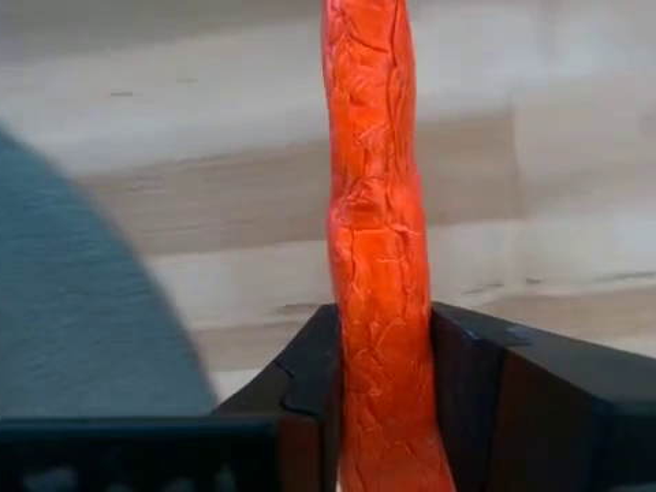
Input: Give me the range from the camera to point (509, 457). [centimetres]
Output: 5.7
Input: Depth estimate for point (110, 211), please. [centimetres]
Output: 16.2
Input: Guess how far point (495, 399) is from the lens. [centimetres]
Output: 6.1
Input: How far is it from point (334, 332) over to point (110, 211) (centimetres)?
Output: 11.6
